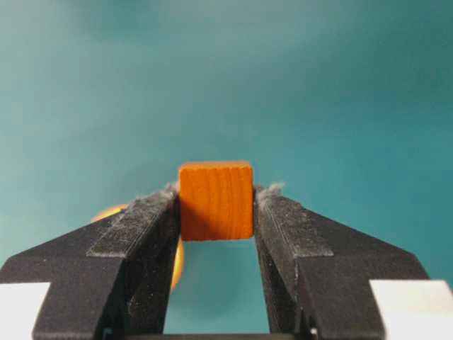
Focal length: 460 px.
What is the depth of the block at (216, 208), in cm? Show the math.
Physical size: about 2.5 cm
Edge pixels: (215, 162), (217, 240)
Size in the image = sqrt((217 - 215)^2 + (240 - 162)^2) = 78 px
Depth = focal length * physical size / size in the image = 460 * 2.5 / 78 = 14.7 cm
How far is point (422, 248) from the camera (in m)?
0.353
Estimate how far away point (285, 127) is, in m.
0.371
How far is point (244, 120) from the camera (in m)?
0.372
